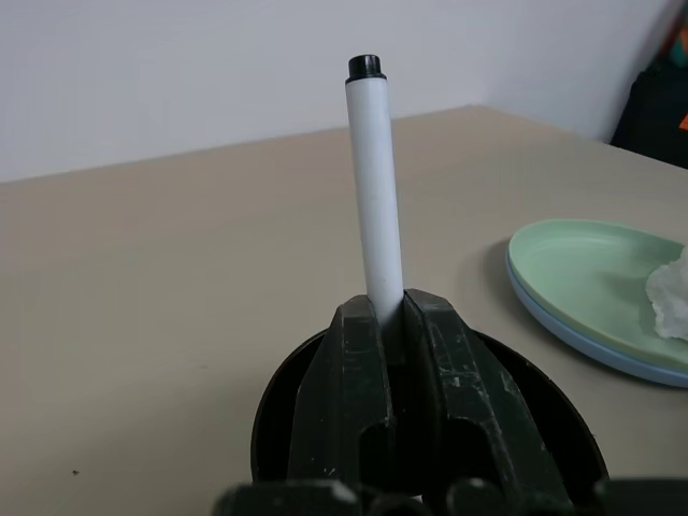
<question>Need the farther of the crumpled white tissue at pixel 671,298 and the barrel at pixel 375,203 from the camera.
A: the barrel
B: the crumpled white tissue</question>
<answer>B</answer>
